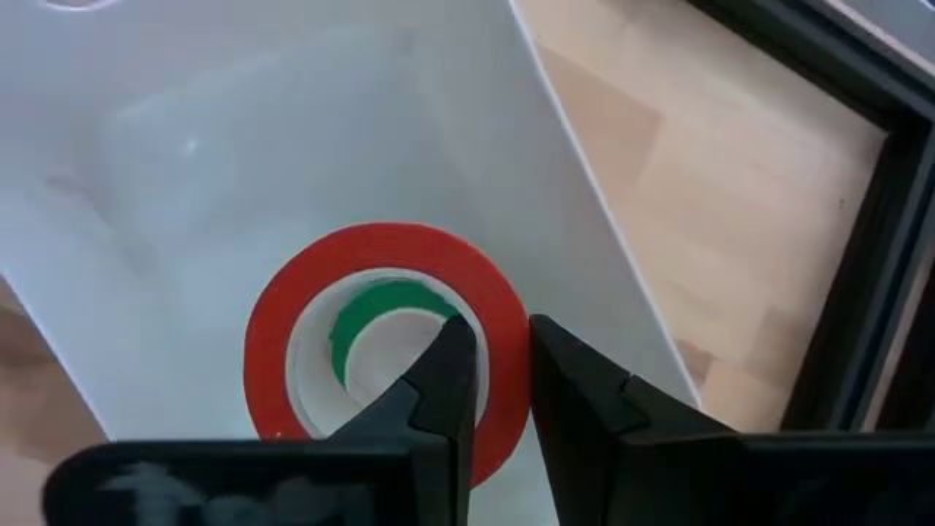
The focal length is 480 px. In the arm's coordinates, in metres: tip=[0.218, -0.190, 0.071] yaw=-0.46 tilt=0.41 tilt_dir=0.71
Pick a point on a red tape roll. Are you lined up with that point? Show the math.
Red tape roll: pixel (383, 249)
Where the gripper would land: (512, 342)
Gap right in the picture ≈ -0.029 m
Gap up in the picture ≈ 0.022 m
Picture right, in the arm's axes = (cos(yaw), sin(yaw)) = (cos(-0.46), sin(-0.46)) = (0.896, -0.444)
Picture up, in the arm's axes = (-sin(yaw), cos(yaw)) = (0.444, 0.896)
Move = gap right * picture right + gap up * picture up = -0.029 * (0.896, -0.444) + 0.022 * (0.444, 0.896) = (-0.016, 0.033) m
New position = tip + move = (0.218, -0.190) + (-0.016, 0.033) = (0.202, -0.157) m
Length of the move = sqrt((-0.016)^2 + 0.033^2) = 0.037 m
Lined up (within 0.02 m)? 0.037 >= 0.02, so no
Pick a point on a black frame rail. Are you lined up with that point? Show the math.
Black frame rail: pixel (862, 249)
Where the gripper would land: (512, 342)
Gap right in the picture ≈ 0.205 m
Gap up in the picture ≈ 0.028 m
Picture right, in the arm's axes = (cos(yaw), sin(yaw)) = (cos(-0.46), sin(-0.46)) = (0.896, -0.444)
Picture up, in the arm's axes = (-sin(yaw), cos(yaw)) = (0.444, 0.896)
Move = gap right * picture right + gap up * picture up = 0.205 * (0.896, -0.444) + 0.028 * (0.444, 0.896) = (0.196, -0.066) m
New position = tip + move = (0.218, -0.190) + (0.196, -0.066) = (0.414, -0.256) m
Length of the move = sqrt(0.196^2 + (-0.066)^2) = 0.207 m
Lined up (within 0.02 m)? 0.207 >= 0.02, so no
